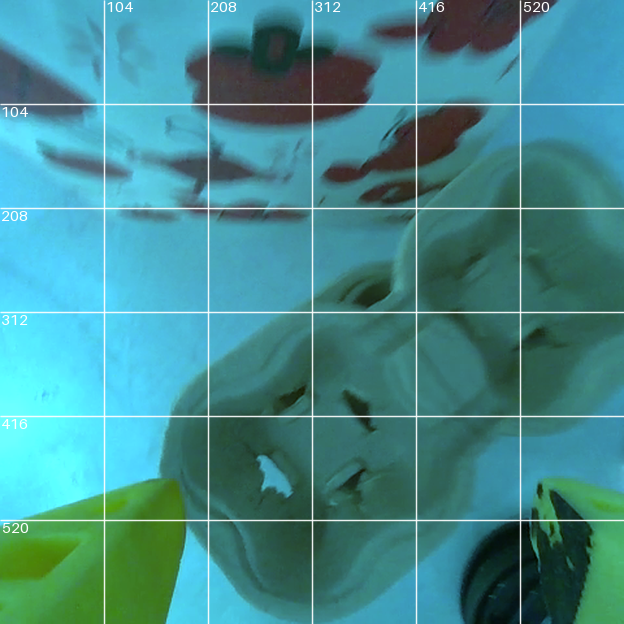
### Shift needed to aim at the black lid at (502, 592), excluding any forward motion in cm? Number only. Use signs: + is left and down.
(-8, 18)

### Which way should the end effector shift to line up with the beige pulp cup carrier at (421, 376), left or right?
right

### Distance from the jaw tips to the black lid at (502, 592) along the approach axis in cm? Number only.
11

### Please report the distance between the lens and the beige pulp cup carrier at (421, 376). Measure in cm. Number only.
20

